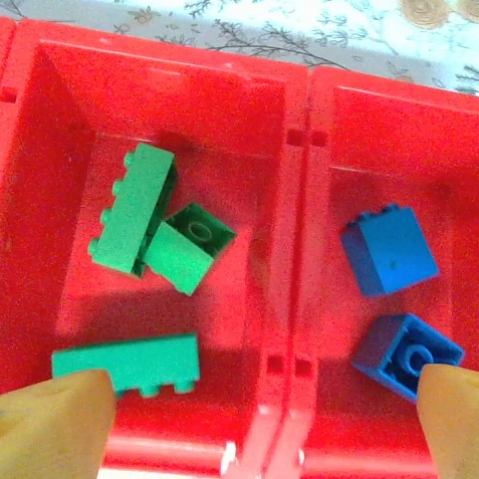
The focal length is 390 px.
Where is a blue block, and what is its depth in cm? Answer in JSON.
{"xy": [387, 250], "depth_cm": 20.0}
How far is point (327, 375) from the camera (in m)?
0.213
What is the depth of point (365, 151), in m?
0.214
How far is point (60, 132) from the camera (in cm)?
18.2
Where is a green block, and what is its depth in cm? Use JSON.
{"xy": [149, 364], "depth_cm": 17.5}
